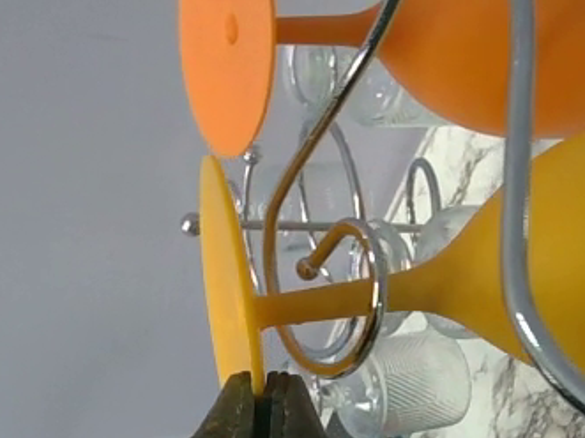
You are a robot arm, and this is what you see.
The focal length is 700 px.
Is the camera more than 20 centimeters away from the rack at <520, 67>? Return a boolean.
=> false
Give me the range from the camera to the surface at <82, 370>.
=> roughly 87.2 centimeters
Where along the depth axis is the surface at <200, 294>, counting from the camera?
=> roughly 83.5 centimeters
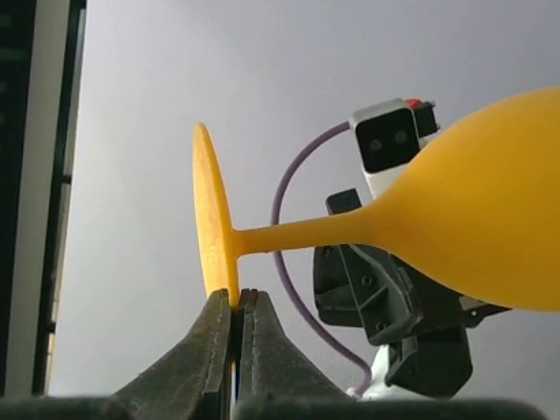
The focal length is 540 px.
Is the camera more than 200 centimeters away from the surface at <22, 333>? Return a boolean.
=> true
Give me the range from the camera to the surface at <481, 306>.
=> roughly 33.4 centimeters
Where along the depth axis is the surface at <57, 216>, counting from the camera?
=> roughly 278.9 centimeters
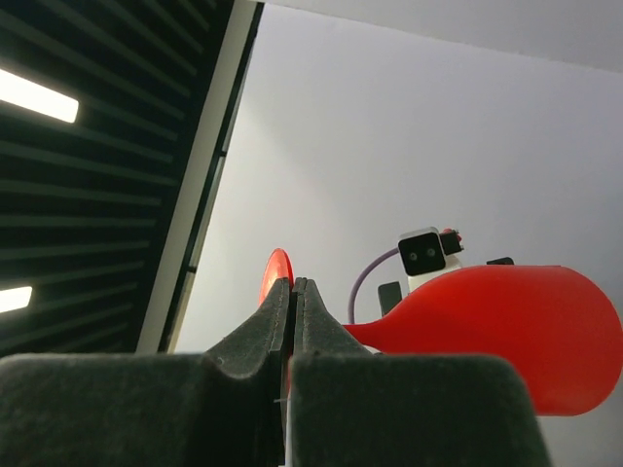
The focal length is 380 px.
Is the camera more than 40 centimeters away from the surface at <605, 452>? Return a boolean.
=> true
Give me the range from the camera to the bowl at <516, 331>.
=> roughly 17.2 centimeters
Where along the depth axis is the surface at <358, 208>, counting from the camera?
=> roughly 76.7 centimeters
